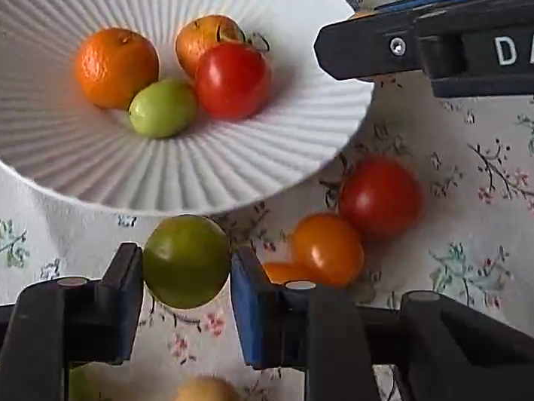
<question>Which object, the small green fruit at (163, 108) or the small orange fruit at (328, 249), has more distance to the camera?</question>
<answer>Probably the small green fruit.</answer>
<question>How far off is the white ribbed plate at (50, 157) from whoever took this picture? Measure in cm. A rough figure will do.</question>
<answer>Around 24 cm.</answer>
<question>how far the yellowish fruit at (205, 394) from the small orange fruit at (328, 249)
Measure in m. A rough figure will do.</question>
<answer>Just about 0.08 m.</answer>
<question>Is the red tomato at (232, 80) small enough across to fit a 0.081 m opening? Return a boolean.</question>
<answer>true</answer>
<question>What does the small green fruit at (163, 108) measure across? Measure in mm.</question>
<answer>About 34 mm.</answer>
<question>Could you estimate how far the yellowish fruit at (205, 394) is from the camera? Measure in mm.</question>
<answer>180 mm.</answer>
